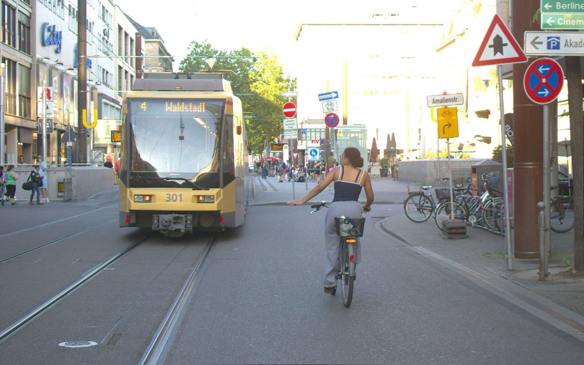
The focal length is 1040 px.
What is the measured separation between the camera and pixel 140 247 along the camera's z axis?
19.7m

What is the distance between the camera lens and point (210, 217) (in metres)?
20.4

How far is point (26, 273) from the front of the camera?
1466cm

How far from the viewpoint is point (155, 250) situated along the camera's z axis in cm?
1867

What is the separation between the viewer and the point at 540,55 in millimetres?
13372

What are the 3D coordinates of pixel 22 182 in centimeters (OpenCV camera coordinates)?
(-1027, 14, 4002)

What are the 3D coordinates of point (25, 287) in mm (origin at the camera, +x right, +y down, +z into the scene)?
(-3295, 1346, 12962)

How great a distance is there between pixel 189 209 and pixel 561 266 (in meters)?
7.12

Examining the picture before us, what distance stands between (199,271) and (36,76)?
55.9 meters

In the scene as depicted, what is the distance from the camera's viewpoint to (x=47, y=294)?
1233 cm

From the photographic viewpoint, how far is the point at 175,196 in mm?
19483

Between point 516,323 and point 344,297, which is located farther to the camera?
point 344,297

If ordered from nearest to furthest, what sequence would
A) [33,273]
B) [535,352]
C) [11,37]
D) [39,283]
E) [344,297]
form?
[535,352]
[344,297]
[39,283]
[33,273]
[11,37]

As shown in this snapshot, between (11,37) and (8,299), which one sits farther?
(11,37)

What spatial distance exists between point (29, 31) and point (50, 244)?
48.8 meters

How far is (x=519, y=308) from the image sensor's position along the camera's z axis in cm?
1141

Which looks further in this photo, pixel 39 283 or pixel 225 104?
pixel 225 104

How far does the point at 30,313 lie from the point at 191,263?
18.3 ft

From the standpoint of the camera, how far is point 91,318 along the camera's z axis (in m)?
10.4

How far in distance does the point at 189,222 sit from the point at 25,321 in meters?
9.07

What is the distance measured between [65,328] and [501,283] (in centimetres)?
635

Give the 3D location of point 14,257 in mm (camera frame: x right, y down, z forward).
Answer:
(-4605, 1309, 17416)

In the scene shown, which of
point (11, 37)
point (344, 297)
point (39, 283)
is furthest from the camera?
point (11, 37)
